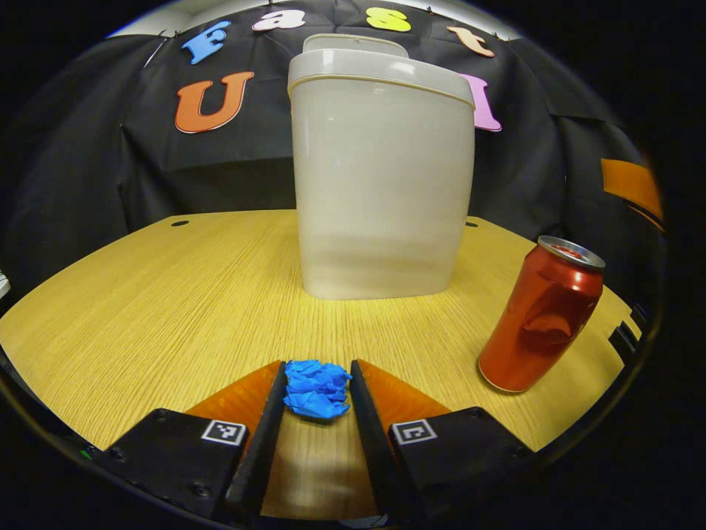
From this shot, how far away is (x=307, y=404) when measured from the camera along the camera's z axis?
0.108 meters

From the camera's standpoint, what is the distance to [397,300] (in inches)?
10.15

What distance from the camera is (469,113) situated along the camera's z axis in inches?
6.77

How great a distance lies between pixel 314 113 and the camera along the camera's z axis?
0.159m

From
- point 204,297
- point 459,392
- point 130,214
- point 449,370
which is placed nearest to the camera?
point 459,392

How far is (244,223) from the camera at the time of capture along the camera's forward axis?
54.3cm

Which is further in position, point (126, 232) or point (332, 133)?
point (126, 232)

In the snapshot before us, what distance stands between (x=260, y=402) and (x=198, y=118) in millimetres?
903

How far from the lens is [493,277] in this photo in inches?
12.56

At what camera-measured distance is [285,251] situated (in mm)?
375

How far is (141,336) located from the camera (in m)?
0.146

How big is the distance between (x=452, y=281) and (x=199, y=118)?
0.896 metres

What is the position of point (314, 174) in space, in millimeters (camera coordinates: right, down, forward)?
(-32, -90, 189)

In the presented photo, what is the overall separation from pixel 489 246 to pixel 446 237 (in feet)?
1.006

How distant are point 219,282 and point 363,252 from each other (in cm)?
18.2

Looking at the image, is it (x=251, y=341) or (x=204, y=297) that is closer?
(x=251, y=341)

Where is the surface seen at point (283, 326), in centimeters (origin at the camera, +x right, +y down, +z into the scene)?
(-6.1, 6.3, 19.9)

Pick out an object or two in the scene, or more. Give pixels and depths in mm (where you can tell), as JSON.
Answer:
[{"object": "blue crumpled paper", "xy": [317, 388], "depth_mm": 119}, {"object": "dented red pop can", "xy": [540, 316]}, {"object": "wooden table", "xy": [147, 294], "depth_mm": 210}, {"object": "white garbage bin", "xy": [381, 175], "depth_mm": 192}]
